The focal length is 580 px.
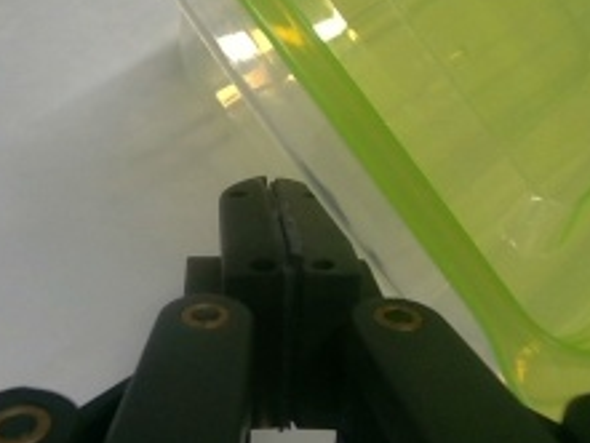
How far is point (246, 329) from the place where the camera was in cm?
7.3

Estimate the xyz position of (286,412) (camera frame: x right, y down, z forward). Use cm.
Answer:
(-0.1, 2.8, 8.5)

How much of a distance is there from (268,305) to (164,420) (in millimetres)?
29

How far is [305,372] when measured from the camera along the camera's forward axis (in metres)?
0.085

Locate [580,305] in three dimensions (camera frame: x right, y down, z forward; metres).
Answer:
(0.074, 0.022, 0.159)

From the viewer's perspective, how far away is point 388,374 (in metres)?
0.067

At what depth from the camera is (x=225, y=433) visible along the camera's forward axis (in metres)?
0.057

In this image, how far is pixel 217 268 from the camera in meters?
0.092

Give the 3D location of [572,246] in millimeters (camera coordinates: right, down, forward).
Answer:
(73, 7, 164)

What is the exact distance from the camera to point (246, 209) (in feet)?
0.337

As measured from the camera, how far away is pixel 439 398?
63 millimetres

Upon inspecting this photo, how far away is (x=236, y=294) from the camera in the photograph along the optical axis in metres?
0.083

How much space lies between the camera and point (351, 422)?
0.080m
